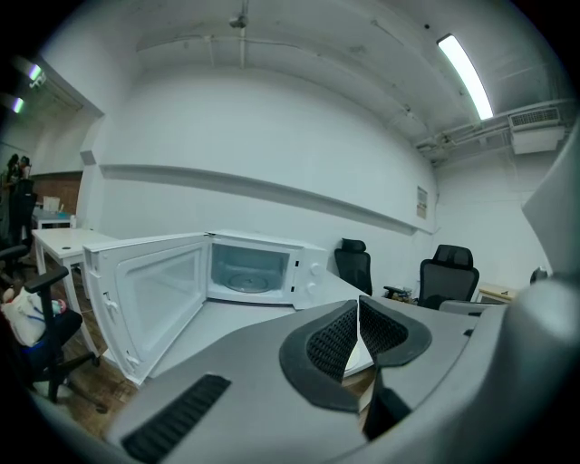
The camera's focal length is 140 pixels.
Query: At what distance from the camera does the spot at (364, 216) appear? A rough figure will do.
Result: 1802 mm
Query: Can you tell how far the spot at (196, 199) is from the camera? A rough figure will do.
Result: 1242 mm
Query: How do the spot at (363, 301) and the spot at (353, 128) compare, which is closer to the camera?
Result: the spot at (363, 301)
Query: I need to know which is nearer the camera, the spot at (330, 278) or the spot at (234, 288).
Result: the spot at (234, 288)
